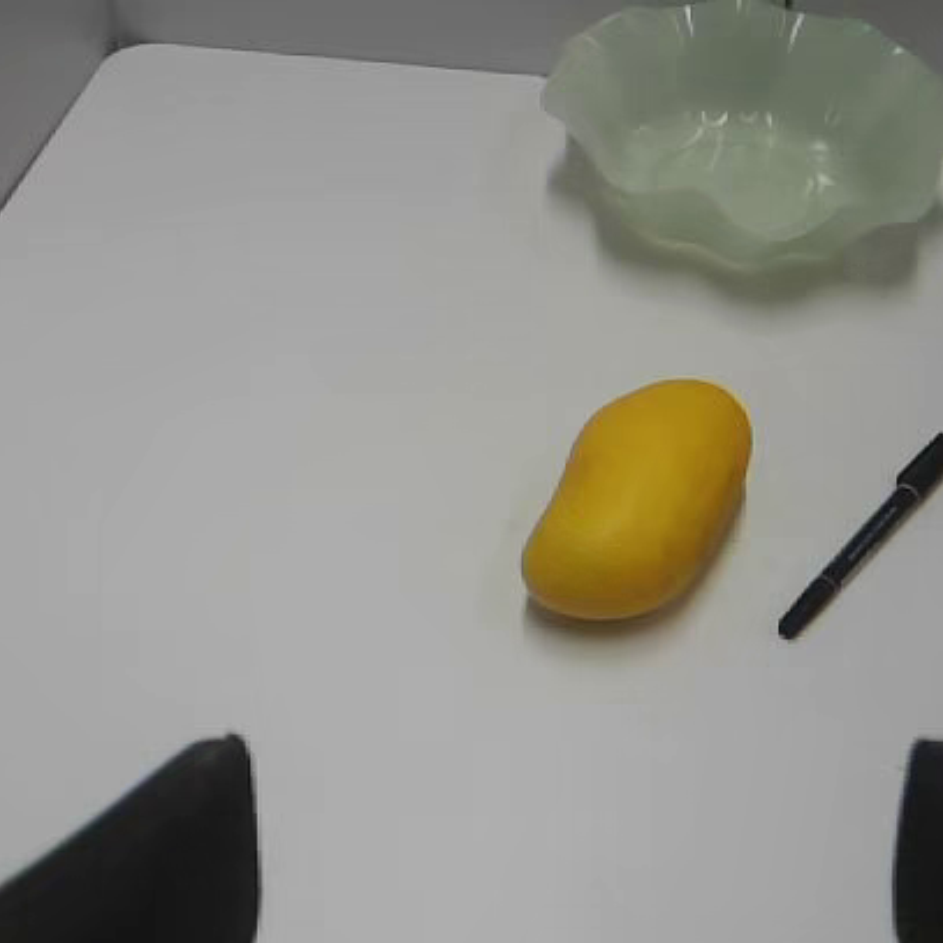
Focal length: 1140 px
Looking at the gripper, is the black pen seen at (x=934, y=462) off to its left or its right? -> Right.
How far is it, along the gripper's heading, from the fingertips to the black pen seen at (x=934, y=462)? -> 35.3 centimeters.
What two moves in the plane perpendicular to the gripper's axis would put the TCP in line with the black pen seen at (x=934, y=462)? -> Right 15.7 centimeters, down 7.8 centimeters.
